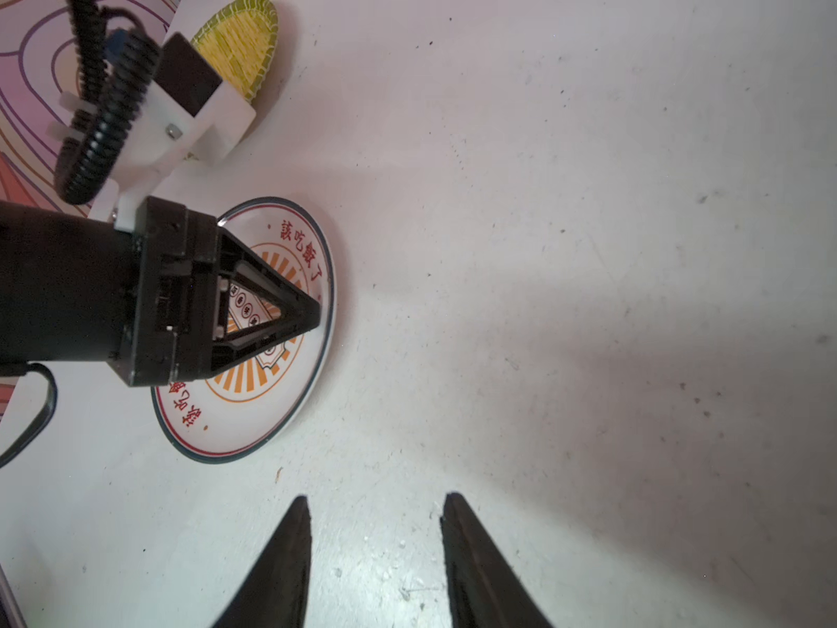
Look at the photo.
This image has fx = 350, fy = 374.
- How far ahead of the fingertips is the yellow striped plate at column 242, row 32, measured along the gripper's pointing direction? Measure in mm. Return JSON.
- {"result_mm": 386}
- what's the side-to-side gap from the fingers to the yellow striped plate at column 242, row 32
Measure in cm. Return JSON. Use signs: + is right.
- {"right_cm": -14.5}
